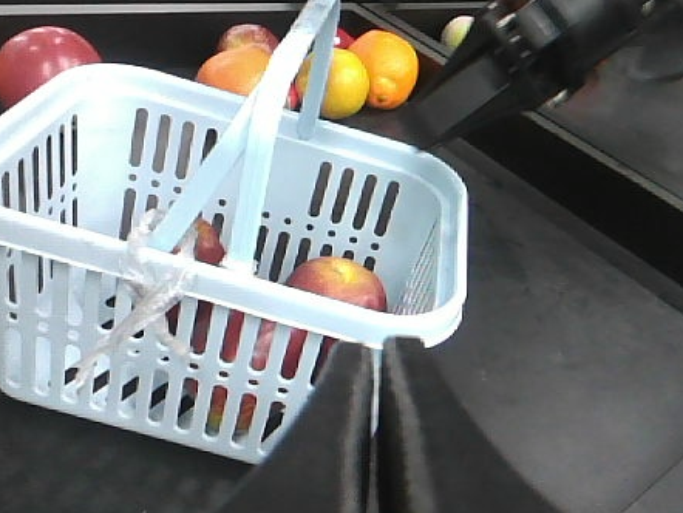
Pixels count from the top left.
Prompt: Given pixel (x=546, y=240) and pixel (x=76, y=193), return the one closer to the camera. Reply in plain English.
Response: Pixel (x=76, y=193), it seems.

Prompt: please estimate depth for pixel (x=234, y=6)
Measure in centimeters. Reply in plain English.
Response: Around 90.2 cm.

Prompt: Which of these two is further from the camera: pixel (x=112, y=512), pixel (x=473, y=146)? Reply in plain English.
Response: Pixel (x=473, y=146), by depth.

